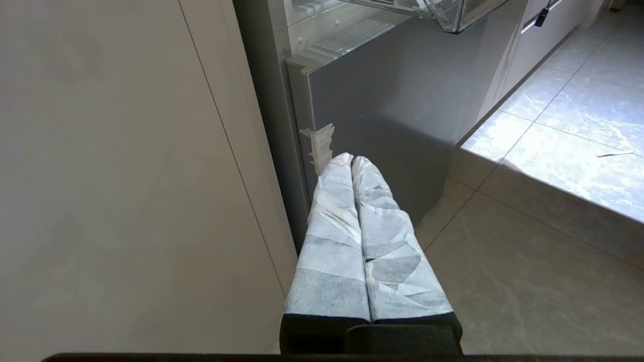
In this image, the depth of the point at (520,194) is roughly 126.0 centimetres.
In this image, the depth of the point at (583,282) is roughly 101.5 centimetres.
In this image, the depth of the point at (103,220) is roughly 45.7 centimetres.
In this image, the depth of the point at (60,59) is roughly 34.6 centimetres.
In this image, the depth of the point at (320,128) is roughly 52.4 centimetres.
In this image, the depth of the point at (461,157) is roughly 141.0 centimetres.
